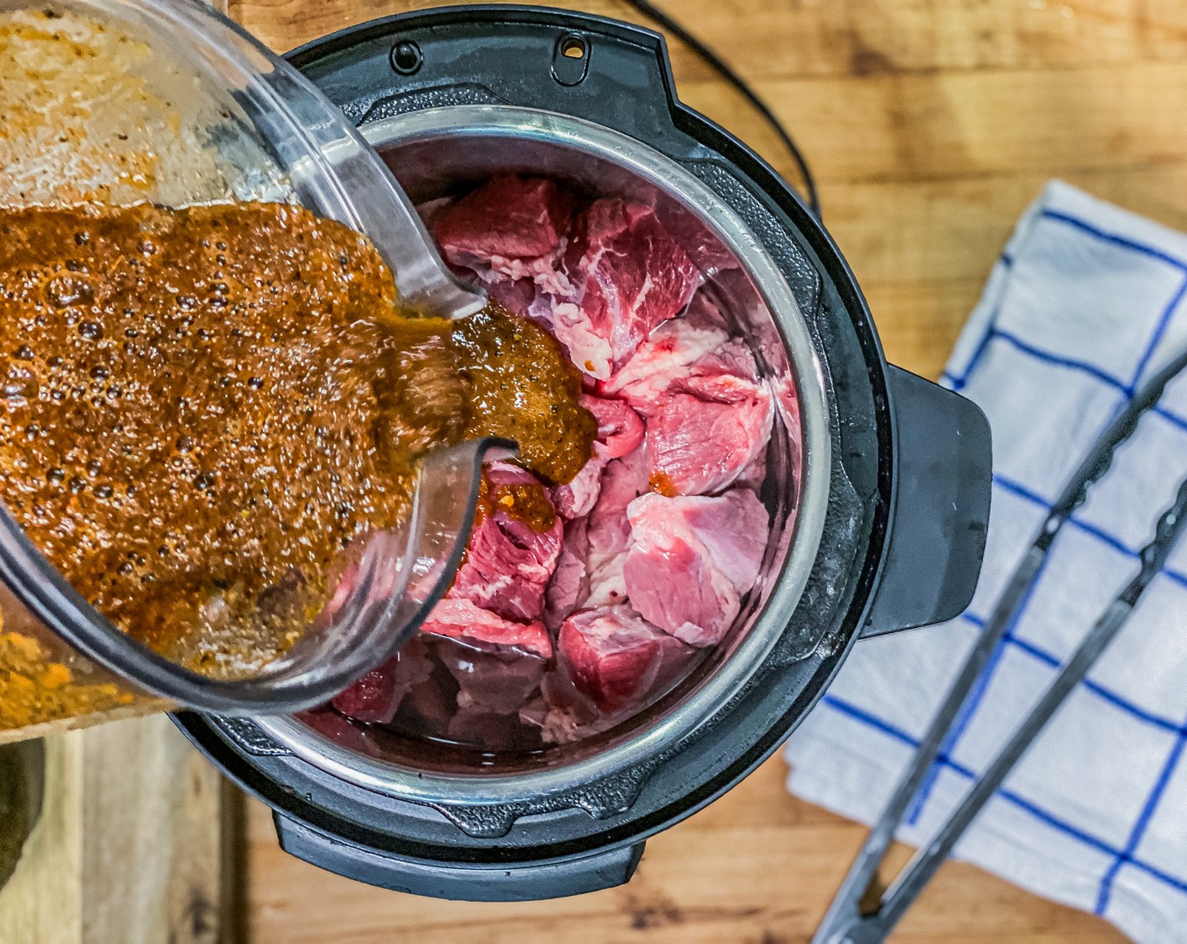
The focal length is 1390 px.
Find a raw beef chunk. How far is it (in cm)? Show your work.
Location: (693, 560)
Opposite edges: (661, 628), (733, 490)
Size in pixels = sqrt((733 - 661)**2 + (628 - 490)**2) = 156 px
Real size ~ 5.6 cm
Distance = focal length * real size / size in pixels = 1390 * 5.6 / 156 = 49.9 cm
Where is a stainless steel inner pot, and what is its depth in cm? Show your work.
Location: (777, 351)
Opposite edges: (616, 133), (621, 769)
Size in pixels = sqrt((621 - 616)**2 + (769 - 133)**2) = 636 px
Real size ~ 21.4 cm
Distance = focal length * real size / size in pixels = 1390 * 21.4 / 636 = 46.8 cm
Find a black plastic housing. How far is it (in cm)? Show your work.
Location: (875, 484)
Opposite edges: (611, 882), (661, 42)
Size in pixels = sqrt((661 - 611)**2 + (882 - 42)**2) = 841 px
Real size ~ 28.6 cm
Distance = focal length * real size / size in pixels = 1390 * 28.6 / 841 = 47.3 cm
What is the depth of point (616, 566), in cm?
51.4
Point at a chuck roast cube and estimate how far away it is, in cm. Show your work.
Location: (619, 284)
Opposite edges: (590, 374), (647, 206)
Size in pixels = sqrt((647 - 590)**2 + (374 - 206)**2) = 177 px
Real size ~ 6.4 cm
Distance = focal length * real size / size in pixels = 1390 * 6.4 / 177 = 50.3 cm
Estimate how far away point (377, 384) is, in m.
0.42
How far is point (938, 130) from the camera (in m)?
0.61
